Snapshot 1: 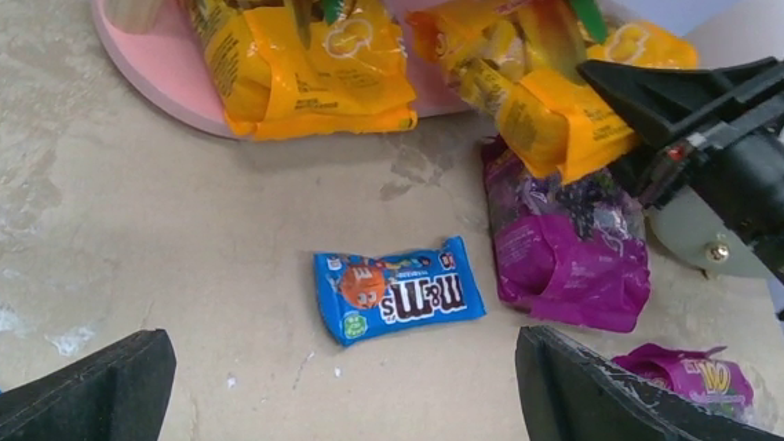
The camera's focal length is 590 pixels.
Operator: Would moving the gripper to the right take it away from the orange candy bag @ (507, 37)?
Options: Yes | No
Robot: No
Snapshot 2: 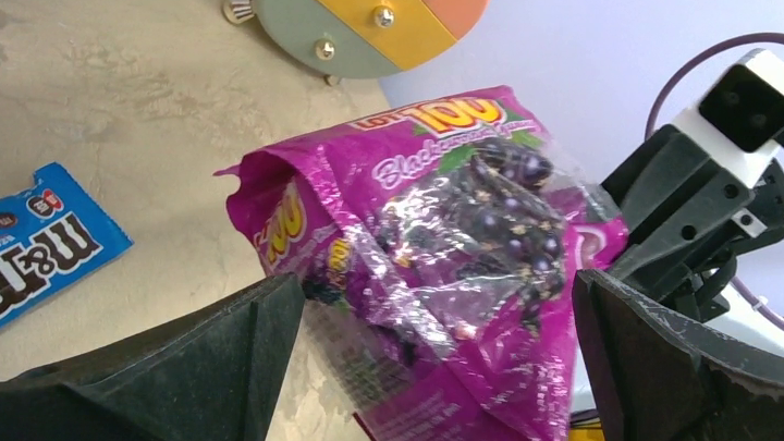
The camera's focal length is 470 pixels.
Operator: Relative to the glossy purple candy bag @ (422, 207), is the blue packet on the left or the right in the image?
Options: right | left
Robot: left
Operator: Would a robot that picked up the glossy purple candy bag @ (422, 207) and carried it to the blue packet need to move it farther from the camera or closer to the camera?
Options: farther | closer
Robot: farther
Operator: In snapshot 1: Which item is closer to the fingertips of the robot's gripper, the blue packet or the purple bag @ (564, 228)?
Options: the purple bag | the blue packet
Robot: the blue packet
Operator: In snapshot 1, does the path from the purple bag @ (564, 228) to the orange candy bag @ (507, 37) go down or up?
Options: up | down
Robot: up
